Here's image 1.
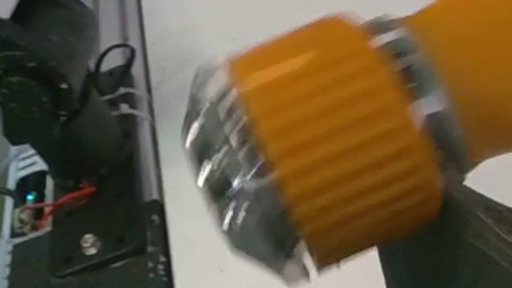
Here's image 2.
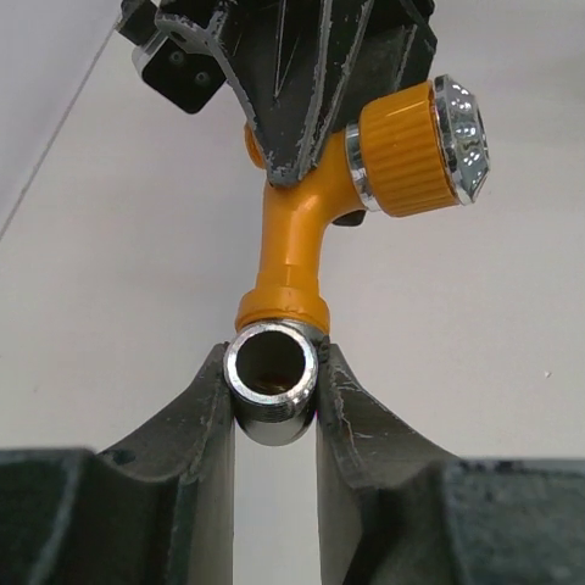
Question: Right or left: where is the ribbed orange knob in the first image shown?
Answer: right

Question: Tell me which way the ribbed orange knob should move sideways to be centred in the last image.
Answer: left

